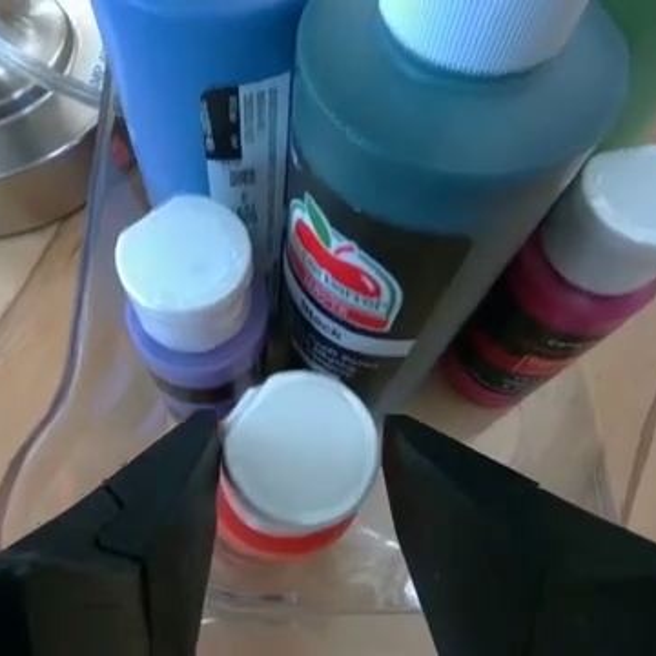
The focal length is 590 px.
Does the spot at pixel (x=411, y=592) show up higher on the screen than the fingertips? No
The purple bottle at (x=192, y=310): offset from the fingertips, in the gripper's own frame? Left by 2 centimeters; up by 2 centimeters; forward by 1 centimeter
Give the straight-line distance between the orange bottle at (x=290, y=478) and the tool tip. Roughly 1 centimeter
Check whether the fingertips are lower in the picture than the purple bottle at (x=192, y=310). Yes
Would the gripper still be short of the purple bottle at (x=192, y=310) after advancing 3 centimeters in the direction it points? No
